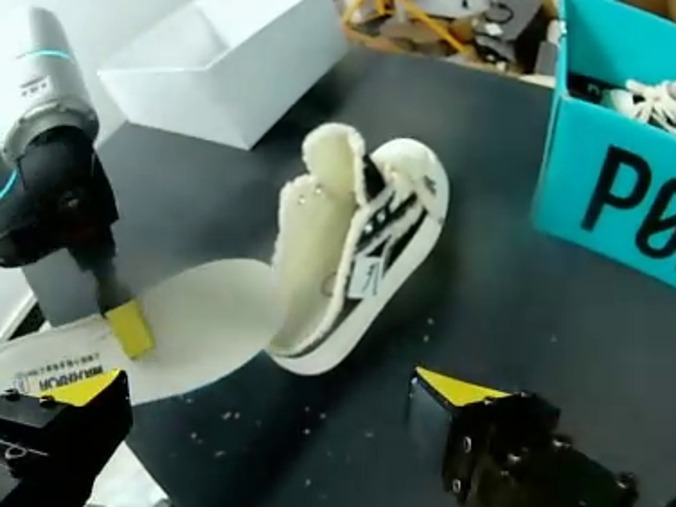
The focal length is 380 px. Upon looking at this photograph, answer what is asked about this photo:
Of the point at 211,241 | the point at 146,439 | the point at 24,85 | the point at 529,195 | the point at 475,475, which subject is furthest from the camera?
the point at 211,241

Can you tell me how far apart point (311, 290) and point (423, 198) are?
12.9cm

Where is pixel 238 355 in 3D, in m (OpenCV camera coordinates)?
(-0.066, 0.070, 0.246)

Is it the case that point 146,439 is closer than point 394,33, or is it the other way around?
point 146,439

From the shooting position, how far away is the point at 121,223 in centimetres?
50.0

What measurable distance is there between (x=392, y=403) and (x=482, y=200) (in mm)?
228

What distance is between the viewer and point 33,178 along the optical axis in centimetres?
20.5

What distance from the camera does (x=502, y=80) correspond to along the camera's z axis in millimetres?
494

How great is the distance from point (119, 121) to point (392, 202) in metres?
1.58

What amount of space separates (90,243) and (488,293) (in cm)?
33.1

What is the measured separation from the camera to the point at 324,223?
323 millimetres

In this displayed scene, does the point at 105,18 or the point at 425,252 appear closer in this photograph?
the point at 425,252

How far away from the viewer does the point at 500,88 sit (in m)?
0.48

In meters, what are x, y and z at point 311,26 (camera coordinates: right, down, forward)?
(-0.028, -0.360, 0.526)

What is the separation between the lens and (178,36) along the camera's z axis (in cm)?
68.0

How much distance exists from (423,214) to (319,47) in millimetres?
384

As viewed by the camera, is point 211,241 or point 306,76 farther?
point 306,76

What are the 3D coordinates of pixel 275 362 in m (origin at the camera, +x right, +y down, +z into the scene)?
(-0.055, 0.100, 0.334)

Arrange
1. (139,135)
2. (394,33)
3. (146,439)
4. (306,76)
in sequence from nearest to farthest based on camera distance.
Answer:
(146,439)
(306,76)
(139,135)
(394,33)

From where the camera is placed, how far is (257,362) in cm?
33.7

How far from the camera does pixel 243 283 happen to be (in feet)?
0.88

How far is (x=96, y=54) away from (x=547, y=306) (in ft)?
5.60

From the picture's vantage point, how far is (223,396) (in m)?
0.32
